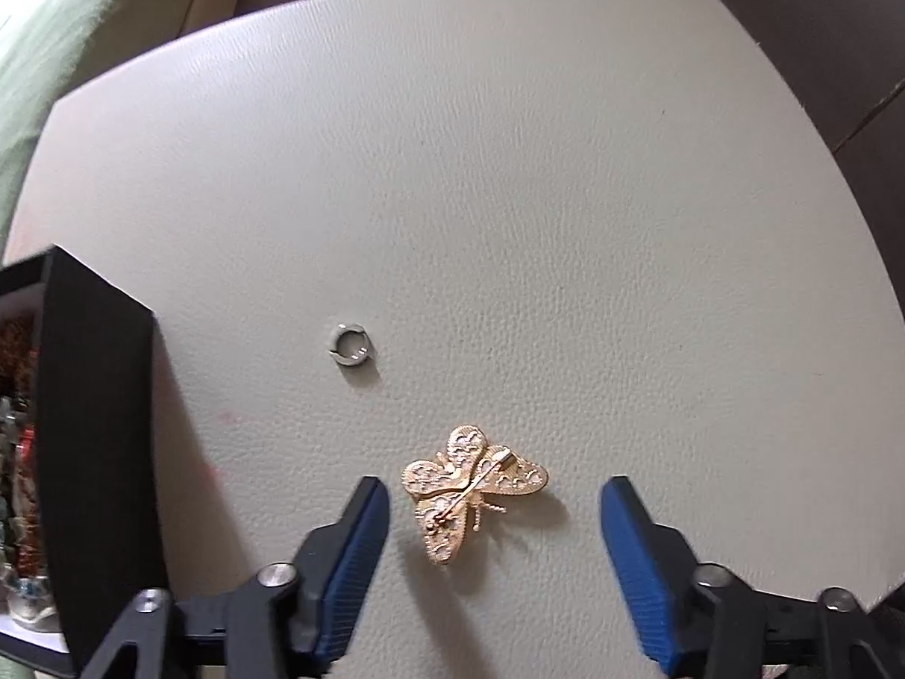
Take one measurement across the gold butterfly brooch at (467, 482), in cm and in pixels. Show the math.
True size ~ 3.4 cm
Edge pixels: (419, 521), (510, 449)
Size in pixels = sqrt((510 - 419)**2 + (521 - 449)**2) = 116 px
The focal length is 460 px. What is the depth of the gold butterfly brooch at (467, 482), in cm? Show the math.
Distance from the camera = focal length * true size / size in pixels = 460 * 3.4 / 116 = 13.5 cm
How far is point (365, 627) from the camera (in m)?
0.118
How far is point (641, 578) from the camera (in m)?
0.083
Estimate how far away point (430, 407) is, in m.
0.136
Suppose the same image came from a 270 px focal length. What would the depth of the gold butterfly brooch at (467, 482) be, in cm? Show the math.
Distance from the camera = focal length * true size / size in pixels = 270 * 3.4 / 116 = 7.9 cm
